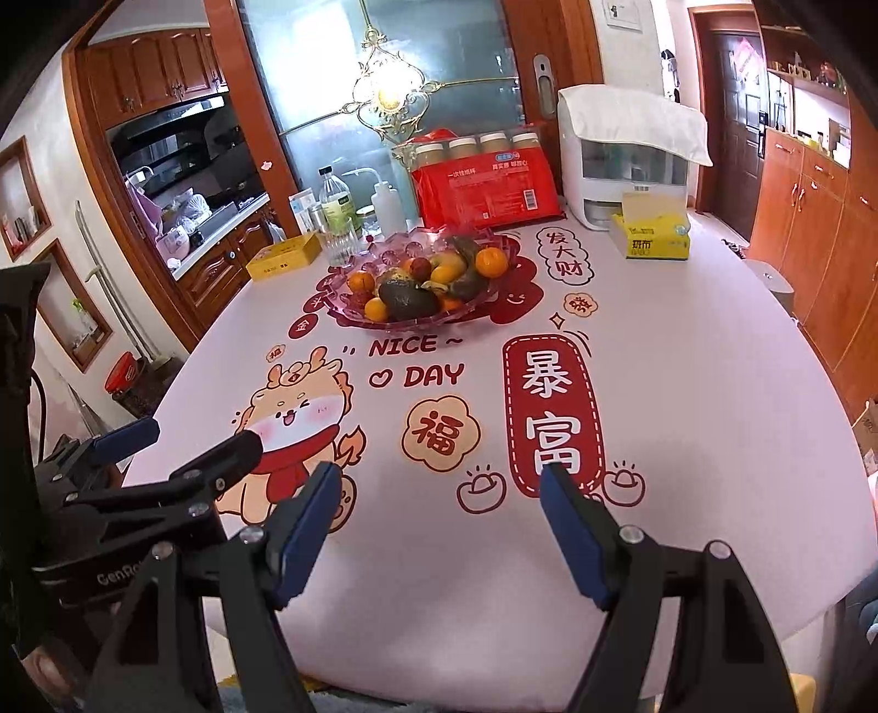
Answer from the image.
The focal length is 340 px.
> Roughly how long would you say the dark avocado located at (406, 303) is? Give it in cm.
7.2
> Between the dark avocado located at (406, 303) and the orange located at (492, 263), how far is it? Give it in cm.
11.7
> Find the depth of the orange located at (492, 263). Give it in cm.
39.7
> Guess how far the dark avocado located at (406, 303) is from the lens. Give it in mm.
402
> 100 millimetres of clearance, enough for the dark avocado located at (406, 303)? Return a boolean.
True
